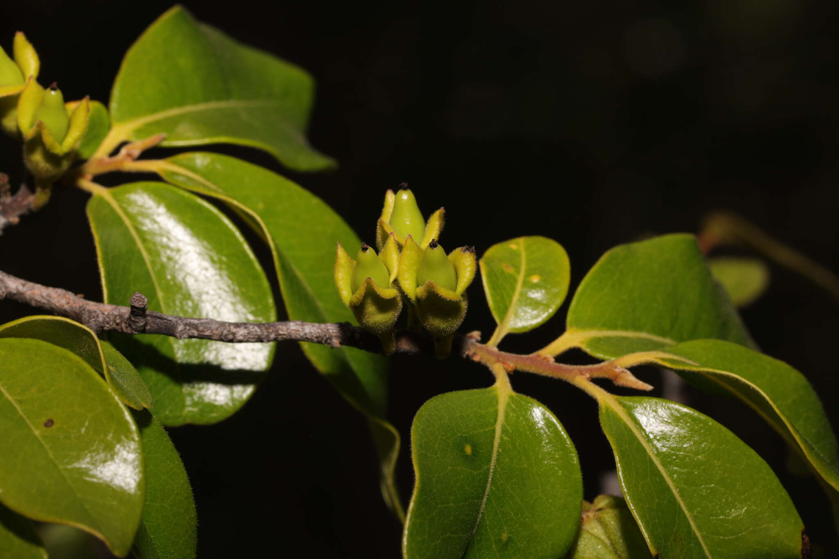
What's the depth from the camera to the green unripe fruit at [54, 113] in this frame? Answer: Approx. 4.6 in
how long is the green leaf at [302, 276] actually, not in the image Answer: Approx. 2.1 in
